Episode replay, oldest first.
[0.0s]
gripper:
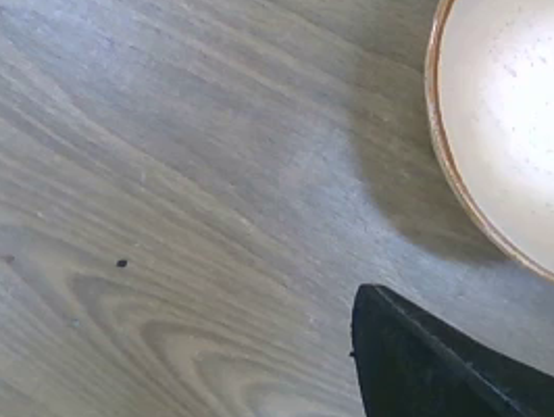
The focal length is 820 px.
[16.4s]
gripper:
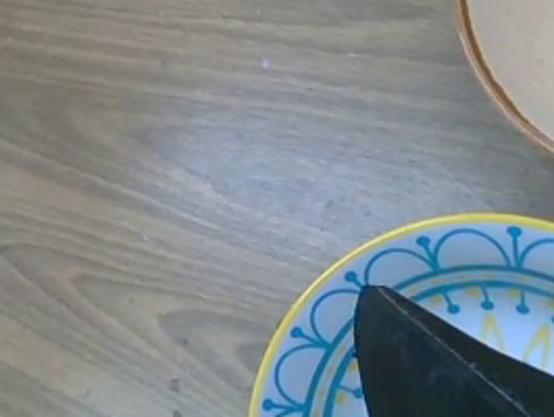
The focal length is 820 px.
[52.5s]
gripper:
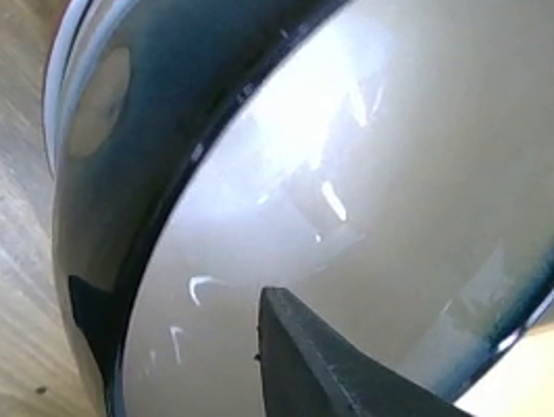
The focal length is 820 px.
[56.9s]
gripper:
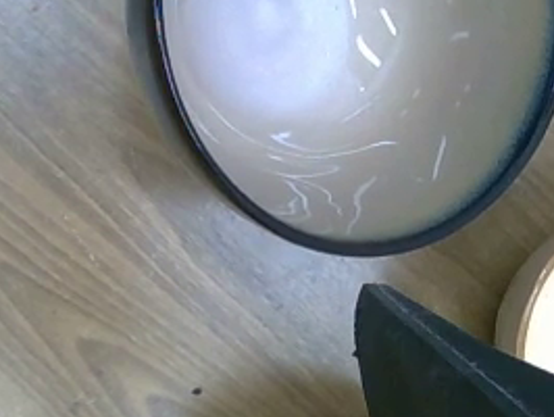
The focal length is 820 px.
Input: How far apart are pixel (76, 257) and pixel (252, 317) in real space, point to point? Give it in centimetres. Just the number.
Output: 7.3
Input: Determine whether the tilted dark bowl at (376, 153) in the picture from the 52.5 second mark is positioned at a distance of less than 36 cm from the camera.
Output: Yes.
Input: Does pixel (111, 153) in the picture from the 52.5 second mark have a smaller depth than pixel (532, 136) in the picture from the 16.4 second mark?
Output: Yes.
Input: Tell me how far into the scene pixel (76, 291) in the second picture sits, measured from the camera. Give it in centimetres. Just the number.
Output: 33.3
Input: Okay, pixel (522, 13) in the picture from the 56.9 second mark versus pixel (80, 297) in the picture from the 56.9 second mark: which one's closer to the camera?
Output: pixel (522, 13) in the picture from the 56.9 second mark
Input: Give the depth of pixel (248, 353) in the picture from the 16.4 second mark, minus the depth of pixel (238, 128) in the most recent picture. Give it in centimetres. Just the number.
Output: 10.6
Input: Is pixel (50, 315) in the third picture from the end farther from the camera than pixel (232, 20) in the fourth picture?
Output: Yes.
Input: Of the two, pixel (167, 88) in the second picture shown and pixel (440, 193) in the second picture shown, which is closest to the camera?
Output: pixel (440, 193) in the second picture shown
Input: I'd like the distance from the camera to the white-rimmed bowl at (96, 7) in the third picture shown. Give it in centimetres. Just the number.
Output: 14.9
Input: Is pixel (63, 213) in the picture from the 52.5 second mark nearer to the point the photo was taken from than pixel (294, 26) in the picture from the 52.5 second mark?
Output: No.
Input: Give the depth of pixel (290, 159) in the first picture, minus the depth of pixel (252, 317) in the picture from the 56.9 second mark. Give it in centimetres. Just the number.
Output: -4.3
